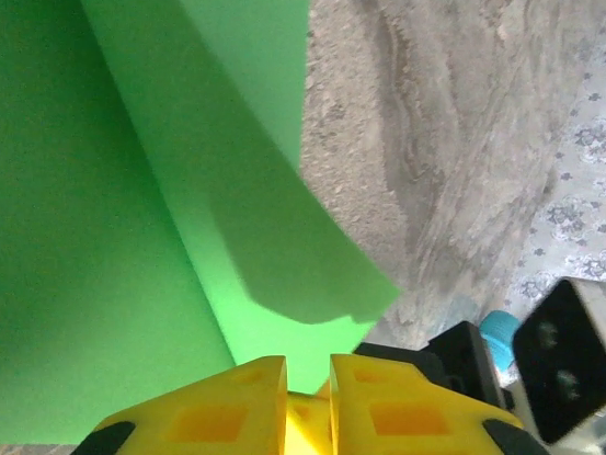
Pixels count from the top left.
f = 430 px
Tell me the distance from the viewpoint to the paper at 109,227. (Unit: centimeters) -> Maybe 9.3 cm.
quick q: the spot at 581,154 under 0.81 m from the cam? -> yes
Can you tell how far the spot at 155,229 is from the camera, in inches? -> It's 4.0 in away.
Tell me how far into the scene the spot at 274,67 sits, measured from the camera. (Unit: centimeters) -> Around 11.4 cm.
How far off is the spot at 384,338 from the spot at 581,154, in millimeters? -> Estimated: 513 mm.
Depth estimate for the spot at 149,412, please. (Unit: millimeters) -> 67 mm or so.
